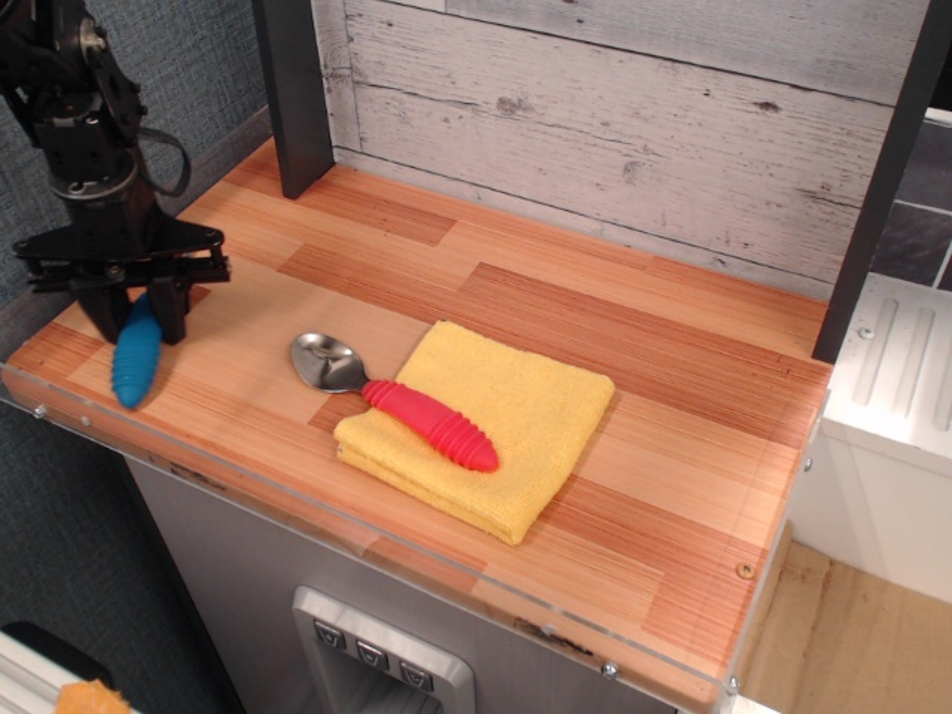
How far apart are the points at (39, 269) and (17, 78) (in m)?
0.128
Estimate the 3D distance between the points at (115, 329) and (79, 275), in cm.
3.6
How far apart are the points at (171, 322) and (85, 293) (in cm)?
4.5
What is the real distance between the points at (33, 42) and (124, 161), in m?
0.099
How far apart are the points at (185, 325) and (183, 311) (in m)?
0.011
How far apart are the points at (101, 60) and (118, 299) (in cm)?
15.0
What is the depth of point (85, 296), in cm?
46.2
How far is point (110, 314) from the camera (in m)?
0.475
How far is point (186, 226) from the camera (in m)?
0.465
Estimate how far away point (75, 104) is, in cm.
39.8
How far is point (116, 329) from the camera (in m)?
0.483
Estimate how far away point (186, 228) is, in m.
0.464
